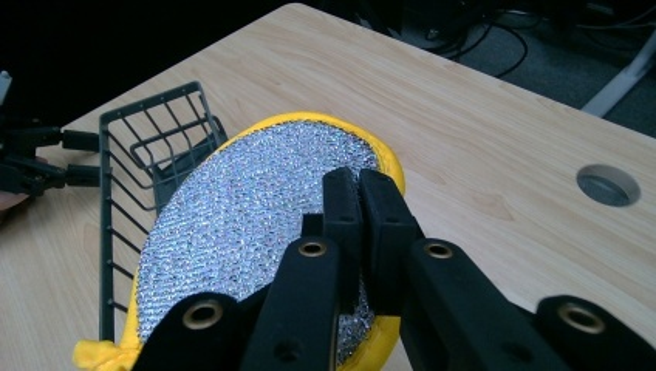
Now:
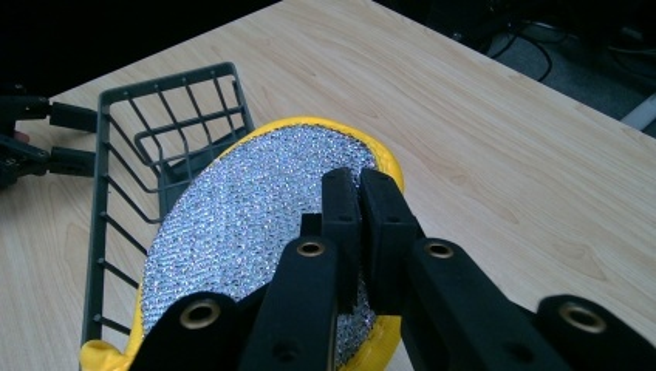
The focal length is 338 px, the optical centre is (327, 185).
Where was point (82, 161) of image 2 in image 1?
[92, 174]
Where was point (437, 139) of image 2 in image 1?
[380, 125]
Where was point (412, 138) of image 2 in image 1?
[360, 126]
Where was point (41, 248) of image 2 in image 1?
[65, 244]
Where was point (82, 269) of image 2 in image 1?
[99, 256]
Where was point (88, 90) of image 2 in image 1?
[91, 117]
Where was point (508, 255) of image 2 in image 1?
[435, 210]
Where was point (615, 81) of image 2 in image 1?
[589, 57]
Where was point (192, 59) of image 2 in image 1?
[176, 82]
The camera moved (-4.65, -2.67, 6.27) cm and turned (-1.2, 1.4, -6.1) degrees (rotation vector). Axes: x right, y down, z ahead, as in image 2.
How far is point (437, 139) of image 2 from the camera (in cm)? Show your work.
Same point in image 1: (380, 125)
Lens distortion: small
Without the rotation = (380, 125) rotated by (1.2, -1.4, 6.1) degrees = (378, 123)
Parallax in x = 378 − 437 = -59 px
Pixels from centre = 378 − 327 = 51 px
Depth = (focal length × move right − pixels from centre × move ahead) / parallax = (338 × (-4.65) − 51 × 6.27) / (-59) = (-1571.7 − 319.77) / (-59) = -1891.47 / (-59) = 32.1 cm
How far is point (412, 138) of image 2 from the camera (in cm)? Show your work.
Same point in image 1: (360, 126)
Lens distortion: small
Without the rotation = (360, 126) rotated by (1.2, -1.4, 6.1) degrees = (358, 122)
Parallax in x = 358 − 412 = -54 px
Pixels from centre = 358 − 327 = 31 px
Depth = (focal length × move right − pixels from centre × move ahead) / parallax = (338 × (-4.65) − 31 × 6.27) / (-54) = (-1571.7 − 194.37) / (-54) = -1766.07 / (-54) = 32.7 cm
